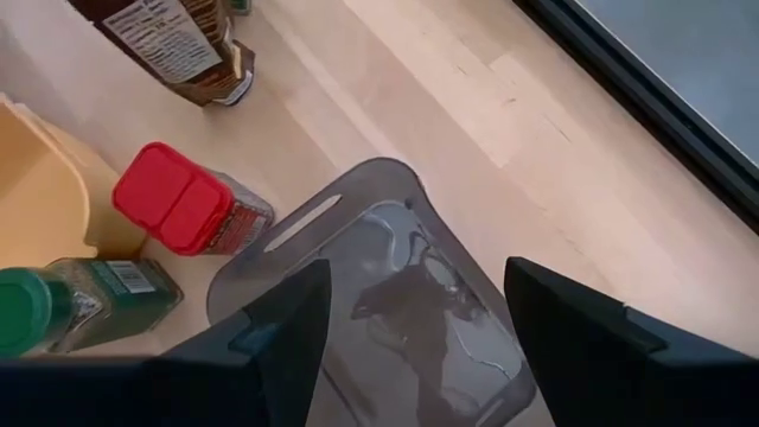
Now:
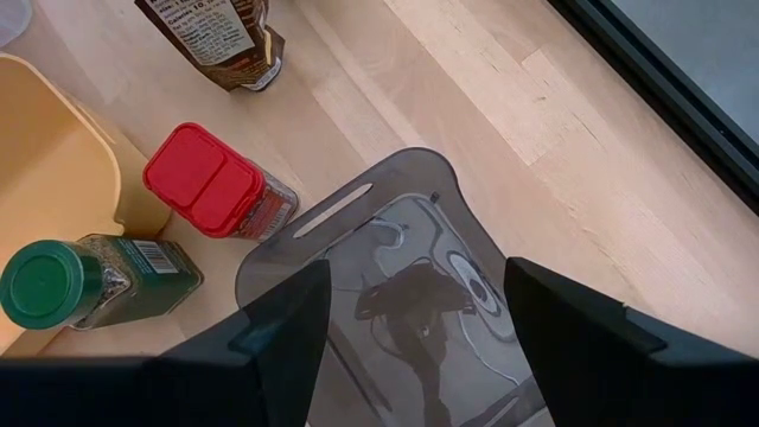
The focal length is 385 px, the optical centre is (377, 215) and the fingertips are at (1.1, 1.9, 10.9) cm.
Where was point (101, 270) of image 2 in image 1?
[70, 294]
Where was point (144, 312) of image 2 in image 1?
[122, 332]
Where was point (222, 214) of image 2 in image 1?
[191, 232]
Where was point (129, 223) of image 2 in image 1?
[104, 244]
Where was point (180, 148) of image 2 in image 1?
[147, 169]
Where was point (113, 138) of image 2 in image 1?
[84, 160]
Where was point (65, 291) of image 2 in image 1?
[32, 318]
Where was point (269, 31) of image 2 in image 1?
[238, 45]
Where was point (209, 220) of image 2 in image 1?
[178, 238]
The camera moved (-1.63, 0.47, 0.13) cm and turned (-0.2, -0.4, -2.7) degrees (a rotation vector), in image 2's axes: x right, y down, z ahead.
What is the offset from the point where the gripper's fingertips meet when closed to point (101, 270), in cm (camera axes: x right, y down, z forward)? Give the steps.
Match in image 1: (70, 294)
Lens distortion: small
Without the rotation = (70, 294) rotated by (0.2, 0.4, 2.7) degrees = (71, 278)
Disparity in x = 71 - 101 = -30 px
Pixels from centre = 71 - 377 = -306 px
Depth = (focal length · move right - pixels from centre · move ahead) / disparity = (385 · (-1.63) - (-306) · 0.13) / (-30) = (-627.55 - (-39.78)) / (-30) = -587.77 / (-30) = 19.6 cm
Right of the camera ≈ -14.3 cm
Down from the camera ≈ 2.8 cm
From the fingertips = (right, down, depth) - fingertips = (-14.3, 2.8, 19.6) - (1.1, 1.9, 10.9) = (-15.4, 0.9, 8.7) cm
Would the fingertips close on that exact spot? no
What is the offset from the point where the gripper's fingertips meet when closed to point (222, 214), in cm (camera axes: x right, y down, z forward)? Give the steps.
Match in image 1: (191, 232)
Lens distortion: small
Without the rotation = (191, 232) rotated by (0.2, 0.4, 2.7) degrees = (194, 222)
Disparity in x = 194 - 222 = -28 px
Pixels from centre = 194 - 377 = -183 px
Depth = (focal length · move right - pixels from centre · move ahead) / disparity = (385 · (-1.63) - (-183) · 0.13) / (-28) = (-627.55 - (-23.79)) / (-28) = -603.76 / (-28) = 21.6 cm
Right of the camera = (x - centre x) · depth / focal length = (222 - 377) · 21.6 / 385 = -8.7 cm
Down from the camera = (y - centre y) · depth / focal length = (214 - 215) · 21.6 / 385 = -0.1 cm
From the fingertips = (right, down, depth) - fingertips = (-8.7, -0.1, 21.6) - (1.1, 1.9, 10.9) = (-9.8, -2.0, 10.7) cm
Would the fingertips close on that exact spot? no
